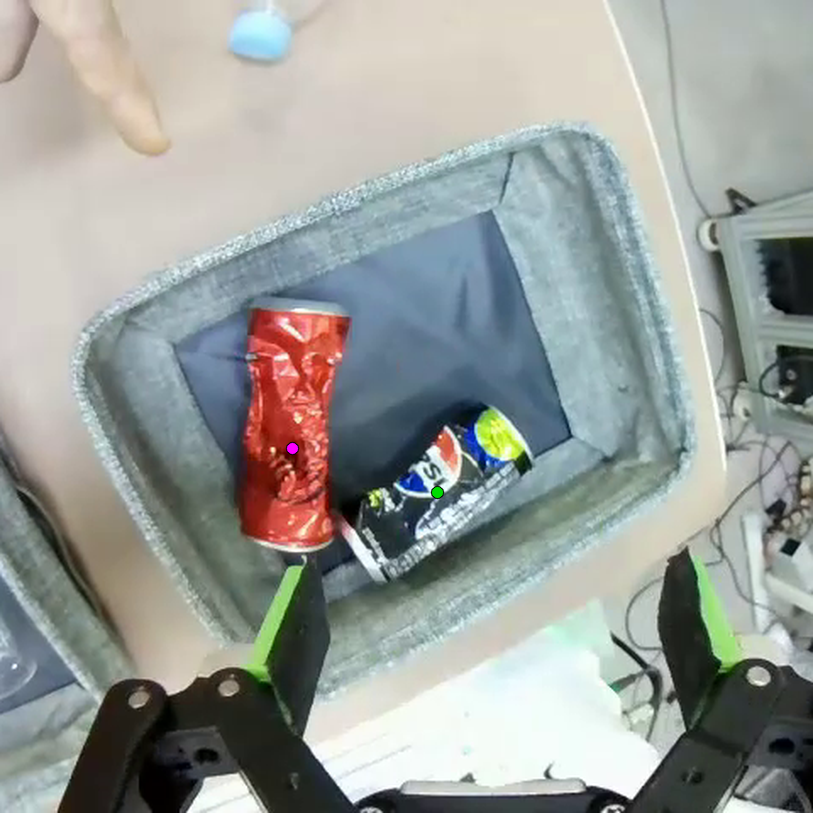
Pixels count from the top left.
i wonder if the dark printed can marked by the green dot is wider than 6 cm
no

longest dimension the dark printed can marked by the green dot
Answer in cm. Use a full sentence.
Physically, the dark printed can marked by the green dot is about 11.4 cm in length.

